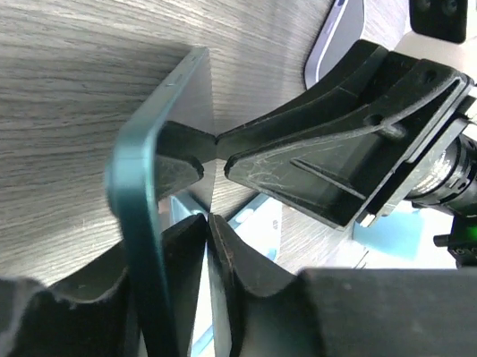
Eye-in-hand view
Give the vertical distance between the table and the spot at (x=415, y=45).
The spot at (x=415, y=45) is 9.0 centimetres above the table.
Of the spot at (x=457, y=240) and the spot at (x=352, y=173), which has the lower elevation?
The one that's lower is the spot at (x=352, y=173).
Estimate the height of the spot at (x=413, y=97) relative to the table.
Relative to the table, the height of the spot at (x=413, y=97) is 10.1 centimetres.
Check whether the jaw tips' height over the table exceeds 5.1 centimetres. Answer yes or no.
No.
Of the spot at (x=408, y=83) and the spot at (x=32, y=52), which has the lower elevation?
Of the spot at (x=408, y=83) and the spot at (x=32, y=52), the spot at (x=32, y=52) is lower.
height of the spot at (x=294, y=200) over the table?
The spot at (x=294, y=200) is 5.3 centimetres above the table.
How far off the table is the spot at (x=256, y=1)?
The spot at (x=256, y=1) is 0.0 centimetres above the table.
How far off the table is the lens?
The lens's height over the table is 12.3 centimetres.
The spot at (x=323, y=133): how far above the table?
The spot at (x=323, y=133) is 6.6 centimetres above the table.
